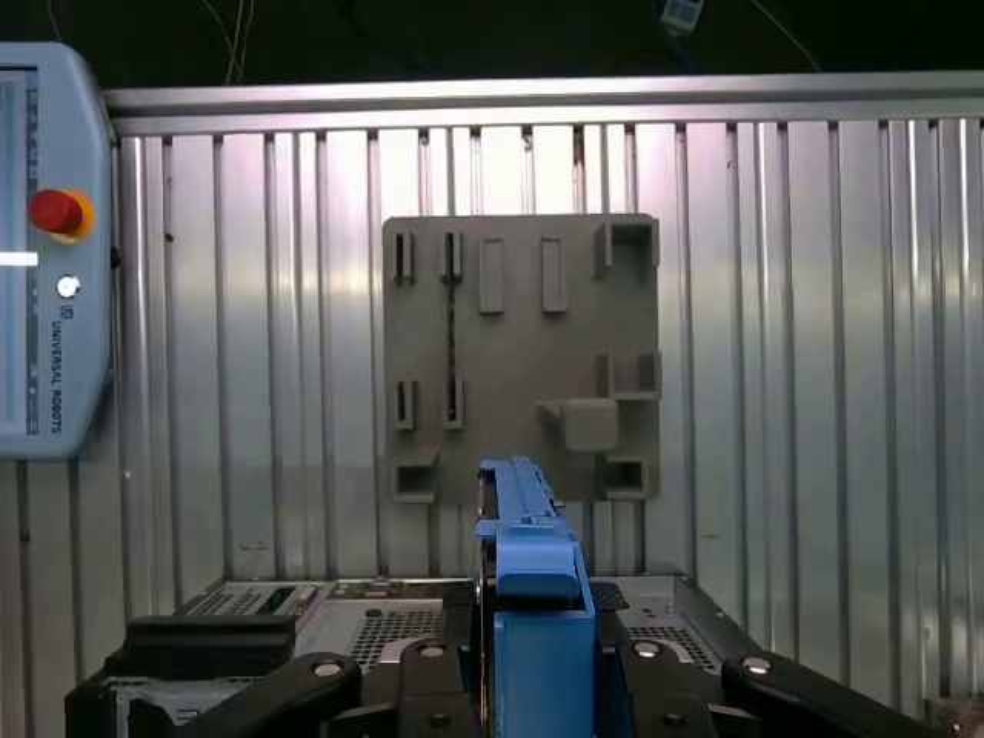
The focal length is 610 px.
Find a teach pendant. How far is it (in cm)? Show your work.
Location: (46, 248)
Endpoints: (57, 45), (57, 457)
Size in pixels = 457 - 45 = 412 px
Physical size ≈ 29.0 cm
Depth = focal length · physical size / size in pixels = 610 · 29.0 / 412 = 42.9 cm
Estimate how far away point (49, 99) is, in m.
0.425
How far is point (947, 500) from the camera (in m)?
0.472
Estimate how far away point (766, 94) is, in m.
0.472
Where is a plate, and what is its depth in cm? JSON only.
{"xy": [523, 323], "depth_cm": 46.1}
